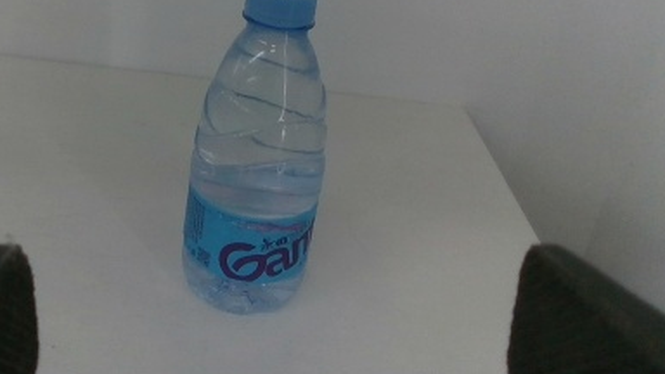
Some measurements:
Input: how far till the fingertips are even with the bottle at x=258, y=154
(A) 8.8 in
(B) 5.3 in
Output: A
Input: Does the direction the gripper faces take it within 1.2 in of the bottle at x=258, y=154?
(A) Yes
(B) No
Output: B
